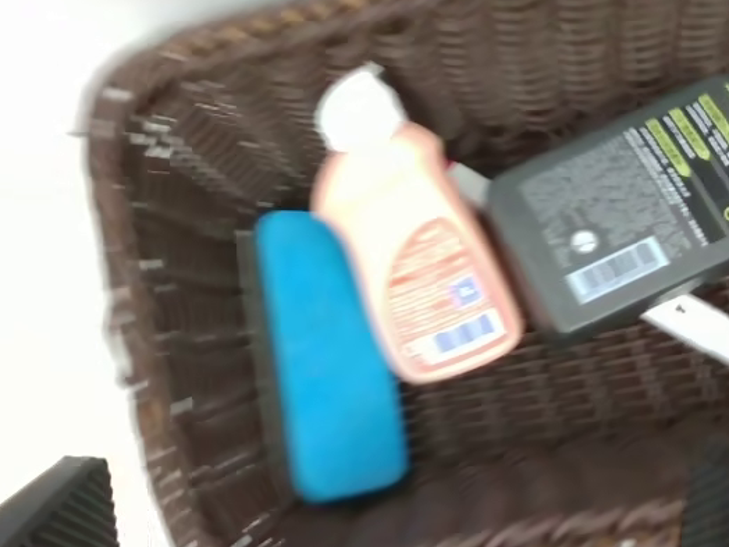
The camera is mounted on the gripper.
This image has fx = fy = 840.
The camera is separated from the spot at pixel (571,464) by 11.9 inches.
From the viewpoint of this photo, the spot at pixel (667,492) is 9.8 inches away.
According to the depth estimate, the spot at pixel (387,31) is 11.2 inches from the camera.
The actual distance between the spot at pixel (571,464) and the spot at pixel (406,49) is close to 6.2 inches.
